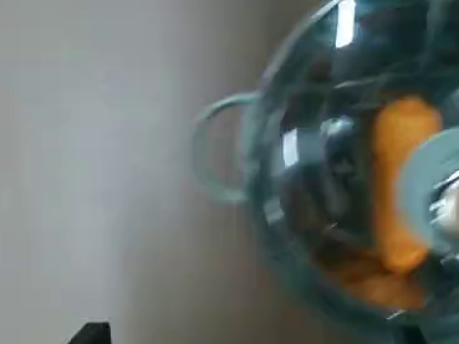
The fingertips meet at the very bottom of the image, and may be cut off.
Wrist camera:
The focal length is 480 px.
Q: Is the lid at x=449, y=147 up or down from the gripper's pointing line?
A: up
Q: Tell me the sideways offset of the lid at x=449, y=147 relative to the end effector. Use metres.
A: right 0.089 m
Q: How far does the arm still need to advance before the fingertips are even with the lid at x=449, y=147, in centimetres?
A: 8.9 cm
